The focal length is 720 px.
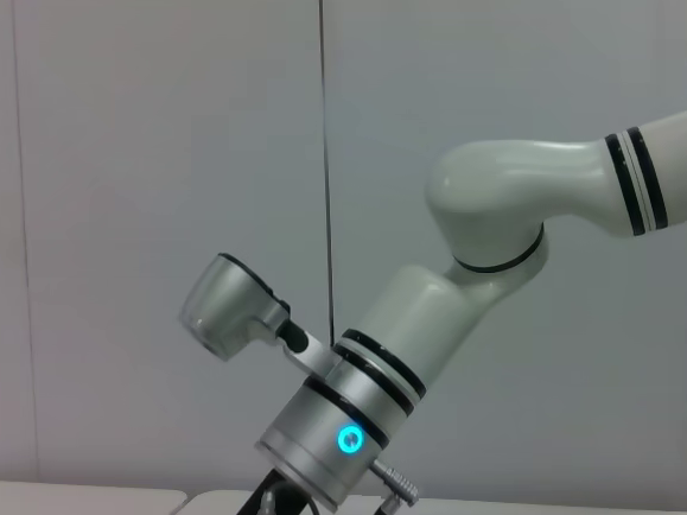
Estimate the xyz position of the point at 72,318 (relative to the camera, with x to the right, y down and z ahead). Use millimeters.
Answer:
(-320, 73, 856)

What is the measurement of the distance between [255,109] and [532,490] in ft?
1.658

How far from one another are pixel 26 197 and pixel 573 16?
2.070 feet

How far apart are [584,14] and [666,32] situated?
0.254 feet

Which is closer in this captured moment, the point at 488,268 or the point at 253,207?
the point at 488,268

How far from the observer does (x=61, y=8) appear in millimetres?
821

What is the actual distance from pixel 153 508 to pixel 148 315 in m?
0.214

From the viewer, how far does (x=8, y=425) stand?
2.900ft

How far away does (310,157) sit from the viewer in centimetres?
78.3

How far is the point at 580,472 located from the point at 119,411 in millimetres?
524

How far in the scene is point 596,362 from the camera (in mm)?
748

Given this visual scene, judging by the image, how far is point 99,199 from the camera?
835 mm

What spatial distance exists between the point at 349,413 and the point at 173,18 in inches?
21.14

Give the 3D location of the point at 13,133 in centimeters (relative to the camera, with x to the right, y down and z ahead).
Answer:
(-38.2, -14.4, 84.5)

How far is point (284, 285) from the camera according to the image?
804 mm

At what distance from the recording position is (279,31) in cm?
77.5

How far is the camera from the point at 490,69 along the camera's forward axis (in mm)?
737

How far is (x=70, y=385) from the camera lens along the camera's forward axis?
0.865m

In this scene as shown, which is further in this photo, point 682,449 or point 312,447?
point 682,449

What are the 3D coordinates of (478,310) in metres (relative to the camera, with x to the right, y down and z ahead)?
(0.090, 0.035, 0.483)

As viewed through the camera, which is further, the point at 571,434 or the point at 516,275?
the point at 571,434
